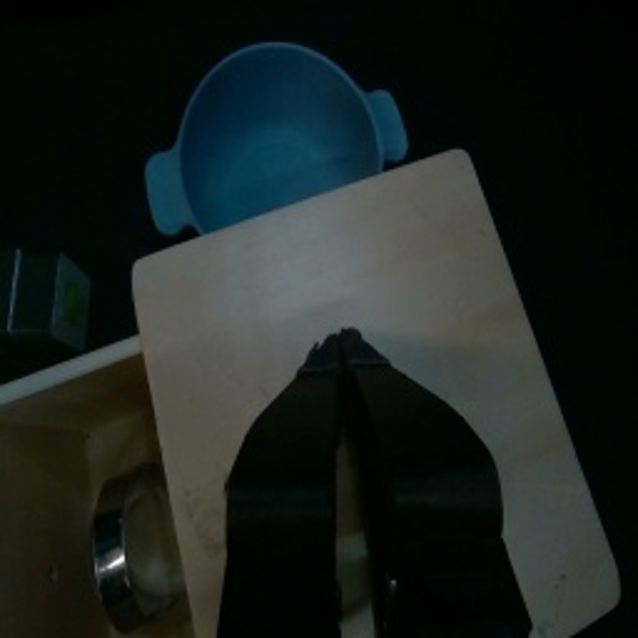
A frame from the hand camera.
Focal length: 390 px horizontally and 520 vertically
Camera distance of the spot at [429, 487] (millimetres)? Approx. 71 mm
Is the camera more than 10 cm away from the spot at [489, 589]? No
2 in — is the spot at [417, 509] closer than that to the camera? No
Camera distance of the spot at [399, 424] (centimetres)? Approx. 8.5 cm
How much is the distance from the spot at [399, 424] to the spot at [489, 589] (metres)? Approx. 0.028 m
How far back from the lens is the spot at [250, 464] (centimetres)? Approx. 7.5 cm
